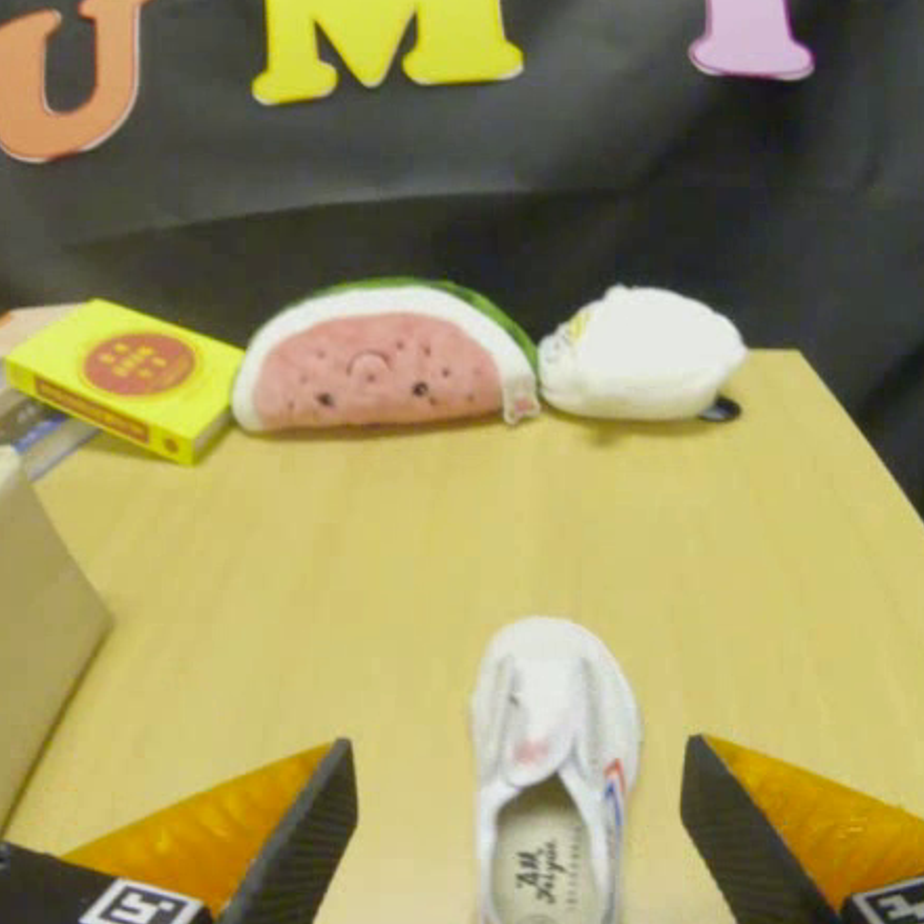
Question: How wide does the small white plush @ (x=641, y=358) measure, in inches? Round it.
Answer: I'd say 8in.

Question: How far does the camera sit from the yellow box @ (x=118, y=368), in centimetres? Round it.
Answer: About 62cm from the camera.

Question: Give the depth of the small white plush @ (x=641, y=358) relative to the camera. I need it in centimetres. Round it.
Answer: Somewhere near 58cm.

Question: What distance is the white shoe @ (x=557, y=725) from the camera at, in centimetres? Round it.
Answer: Estimated at 28cm.

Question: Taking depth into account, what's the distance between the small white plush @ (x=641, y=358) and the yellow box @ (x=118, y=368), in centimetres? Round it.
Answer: That's roughly 54cm.

